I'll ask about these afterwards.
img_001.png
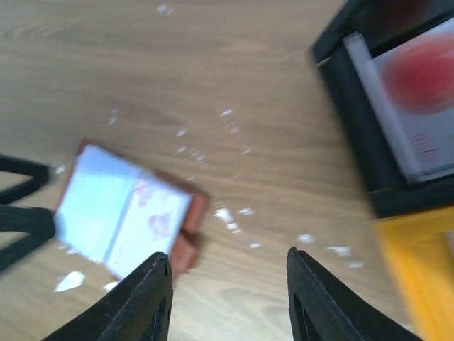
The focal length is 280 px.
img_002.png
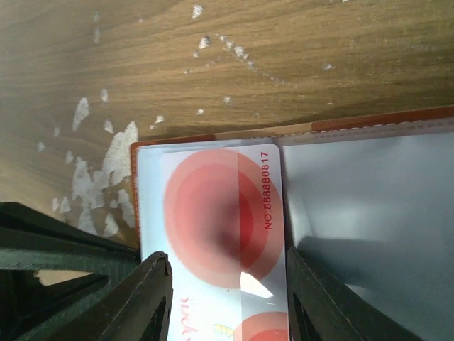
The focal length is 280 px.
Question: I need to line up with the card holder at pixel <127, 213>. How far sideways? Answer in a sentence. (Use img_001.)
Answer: The sideways correction needed to align the end effector with the card holder at pixel <127, 213> is 0.090m left.

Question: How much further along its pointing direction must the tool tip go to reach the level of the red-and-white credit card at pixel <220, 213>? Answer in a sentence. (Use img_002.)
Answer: In the gripper's forward direction, the gap from the tips to the red-and-white credit card at pixel <220, 213> measures 0.017m.

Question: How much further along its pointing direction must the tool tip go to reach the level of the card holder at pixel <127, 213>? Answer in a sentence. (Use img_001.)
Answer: Only counting the approach direction, the card holder at pixel <127, 213> is forward of the fingertip plane by 0.135m.

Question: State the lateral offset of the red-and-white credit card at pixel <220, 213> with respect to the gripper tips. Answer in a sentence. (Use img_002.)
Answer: Measured sideways from the fingers, the position of the red-and-white credit card at pixel <220, 213> is 0.003m left.

